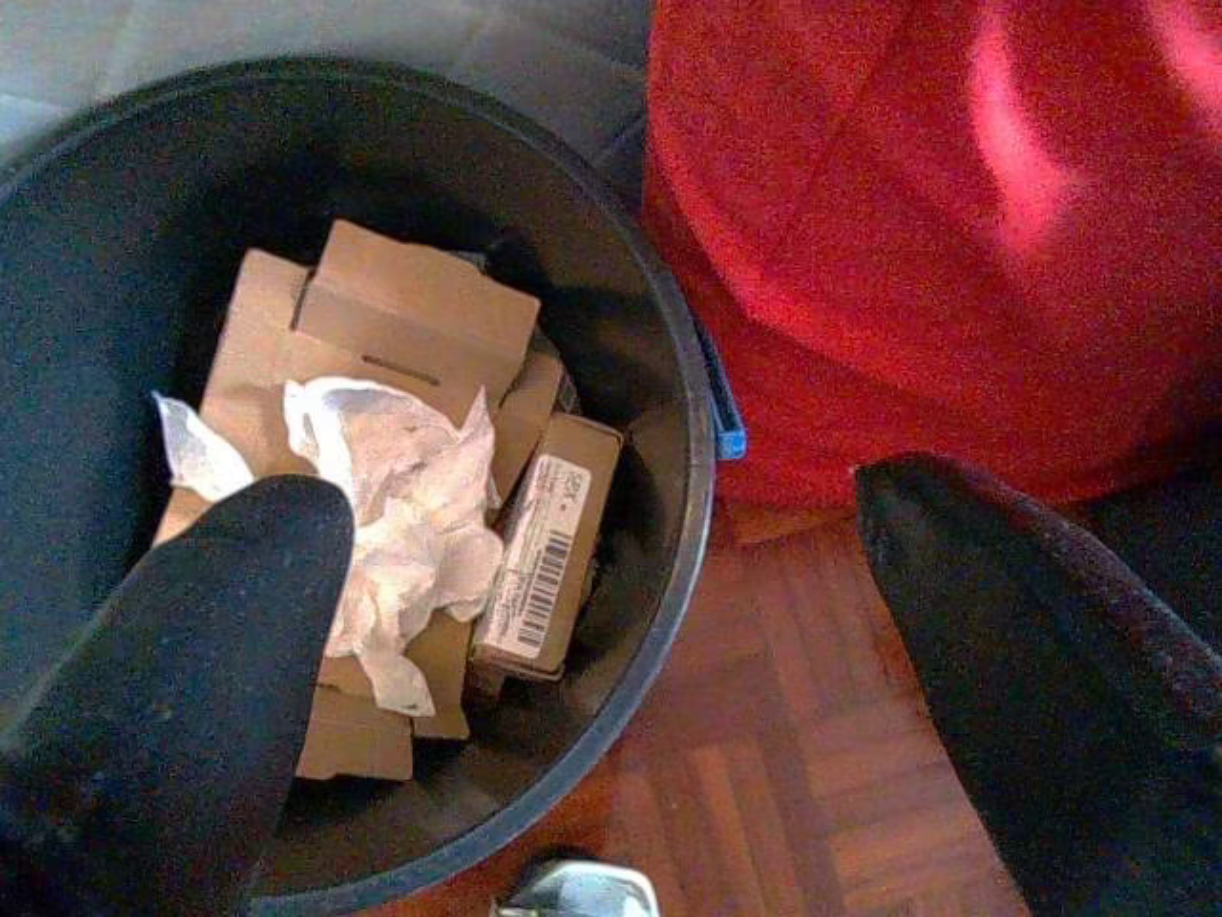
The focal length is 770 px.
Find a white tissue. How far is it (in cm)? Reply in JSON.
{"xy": [205, 467], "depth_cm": 37.4}
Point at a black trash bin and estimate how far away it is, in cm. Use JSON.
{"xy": [134, 214], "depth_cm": 31.6}
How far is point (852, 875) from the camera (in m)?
0.509
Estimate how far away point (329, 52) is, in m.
0.286
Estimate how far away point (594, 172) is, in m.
0.283
